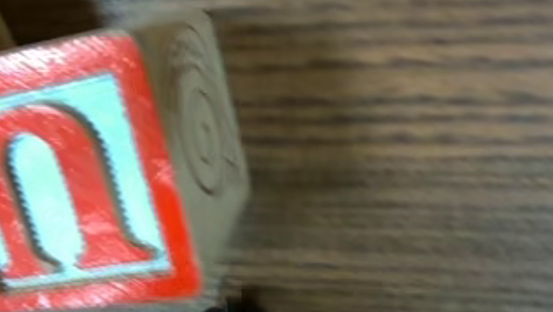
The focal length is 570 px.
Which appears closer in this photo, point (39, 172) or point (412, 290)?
point (39, 172)

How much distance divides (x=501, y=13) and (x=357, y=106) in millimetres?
23

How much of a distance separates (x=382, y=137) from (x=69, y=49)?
48mm

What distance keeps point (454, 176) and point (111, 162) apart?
2.02 inches

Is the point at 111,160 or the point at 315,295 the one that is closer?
the point at 111,160

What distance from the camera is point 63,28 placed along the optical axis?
8.6 centimetres

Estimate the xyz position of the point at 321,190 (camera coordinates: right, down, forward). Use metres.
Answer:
(0.007, 0.005, 0.089)

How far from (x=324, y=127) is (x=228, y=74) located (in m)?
0.017

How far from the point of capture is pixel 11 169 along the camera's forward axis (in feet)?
0.201

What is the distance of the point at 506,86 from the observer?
8.2cm

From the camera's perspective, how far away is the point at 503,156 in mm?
85

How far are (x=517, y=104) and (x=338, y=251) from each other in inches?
1.35

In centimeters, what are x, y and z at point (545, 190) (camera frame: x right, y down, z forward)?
(3.9, 0.5, 8.5)

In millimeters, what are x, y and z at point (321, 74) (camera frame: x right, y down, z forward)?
(6, -12, 84)

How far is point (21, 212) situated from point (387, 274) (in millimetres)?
56

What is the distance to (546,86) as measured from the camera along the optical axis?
8.1 centimetres

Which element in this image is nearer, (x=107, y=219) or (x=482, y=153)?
(x=107, y=219)

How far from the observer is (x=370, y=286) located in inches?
3.68

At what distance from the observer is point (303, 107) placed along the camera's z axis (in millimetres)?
86

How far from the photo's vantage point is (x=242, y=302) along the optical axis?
97 millimetres

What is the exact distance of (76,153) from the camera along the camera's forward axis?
60 mm
